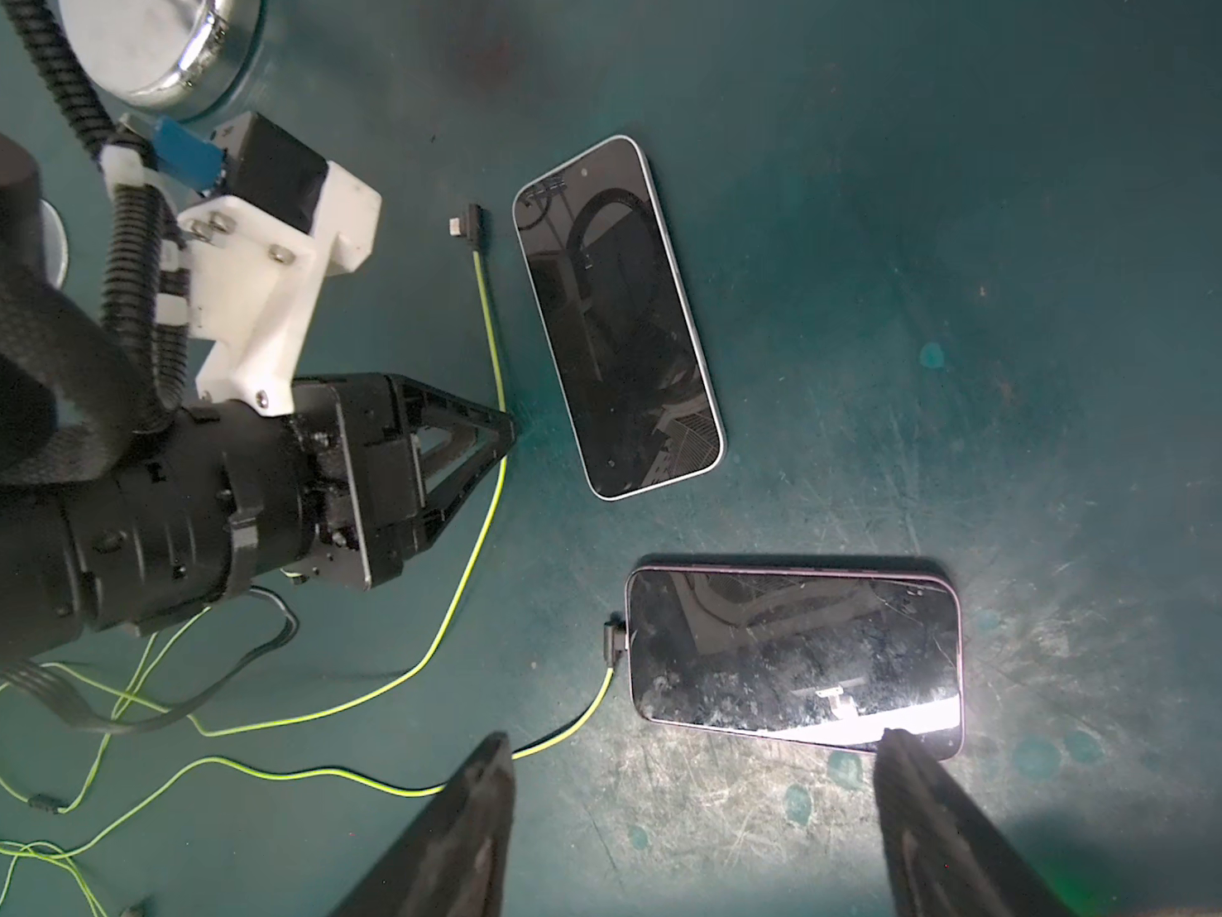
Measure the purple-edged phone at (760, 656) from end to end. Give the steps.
True span ≈ 14.8 cm
Edge pixels: (628, 651), (961, 666)
Apparent span = √((961 − 628)² + (666 − 651)²) = 333 px
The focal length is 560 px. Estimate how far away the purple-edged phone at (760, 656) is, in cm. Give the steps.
Depth = focal length × true span / apparent span = 560 × 14.8 / 333 = 24.9 cm
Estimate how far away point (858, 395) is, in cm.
23.9
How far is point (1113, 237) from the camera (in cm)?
20.8
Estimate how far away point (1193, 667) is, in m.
0.206
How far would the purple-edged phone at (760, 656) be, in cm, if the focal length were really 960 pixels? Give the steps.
Depth = focal length × true span / apparent span = 960 × 14.8 / 333 = 42.7 cm
